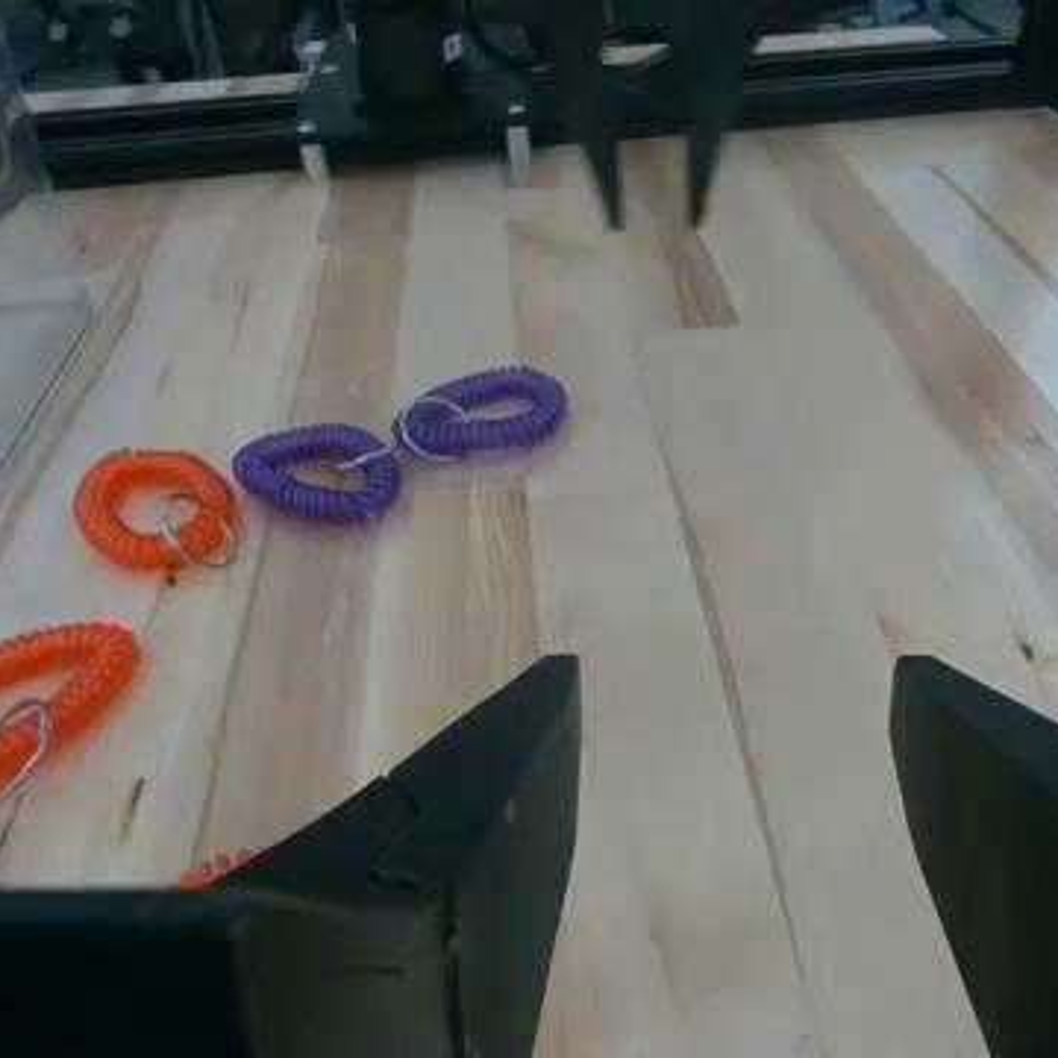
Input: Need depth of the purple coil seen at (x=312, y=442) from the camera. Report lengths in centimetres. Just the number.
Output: 31.2
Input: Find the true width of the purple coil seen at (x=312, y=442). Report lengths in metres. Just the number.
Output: 0.053
